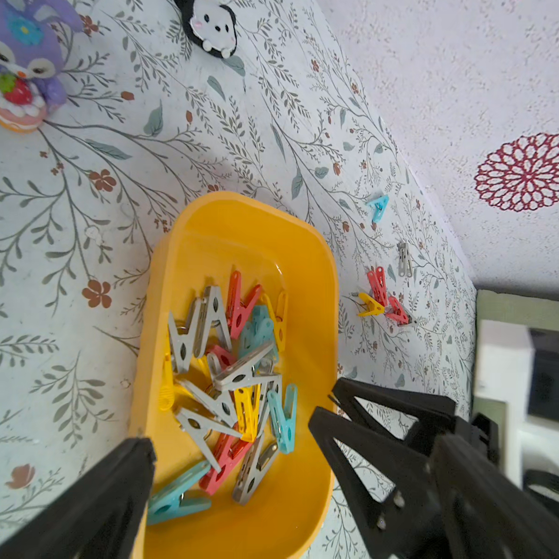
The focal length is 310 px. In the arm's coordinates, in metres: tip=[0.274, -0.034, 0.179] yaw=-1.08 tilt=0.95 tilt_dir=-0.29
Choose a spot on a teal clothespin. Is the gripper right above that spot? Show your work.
Teal clothespin: pixel (168, 505)
Where the gripper would land: (156, 396)
Error right in the picture ≈ 0.032 m
Error up in the picture ≈ -0.082 m
Picture right, in the arm's axes = (cos(yaw), sin(yaw)) = (cos(-1.08), sin(-1.08)) = (0.471, -0.882)
Picture up, in the arm's axes = (-sin(yaw), cos(yaw)) = (0.882, 0.471)
Move = error right × picture right + error up × picture up = 0.032 × (0.471, -0.882) + (-0.082) × (0.882, 0.471) = (-0.057, -0.067) m
Target = tip + move = (0.274, -0.034) + (-0.057, -0.067) = (0.217, -0.101) m
Distance to move = √((-0.057)² + (-0.067)²) = 0.088 m
Lined up (within 0.02 m)? 0.088 ≥ 0.02, so no
